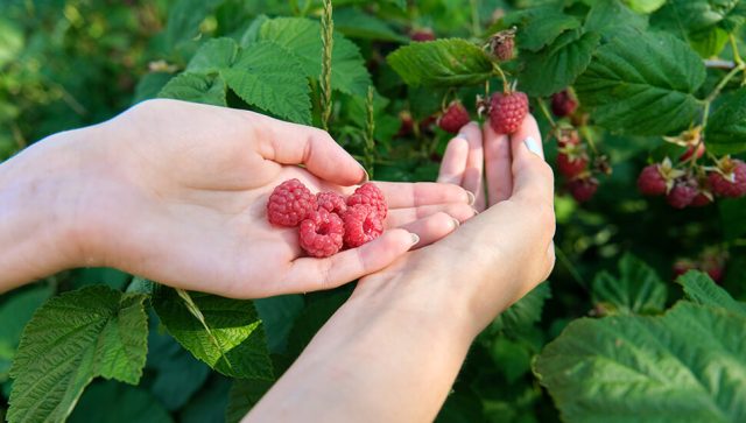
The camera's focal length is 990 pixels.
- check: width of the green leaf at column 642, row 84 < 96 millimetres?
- Yes
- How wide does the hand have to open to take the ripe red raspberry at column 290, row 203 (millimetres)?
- 17 millimetres
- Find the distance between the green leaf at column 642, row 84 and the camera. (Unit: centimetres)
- 46.1 centimetres
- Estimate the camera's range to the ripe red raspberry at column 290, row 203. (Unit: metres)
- 0.414 metres
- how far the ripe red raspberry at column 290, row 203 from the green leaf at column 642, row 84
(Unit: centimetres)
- 17.6 centimetres
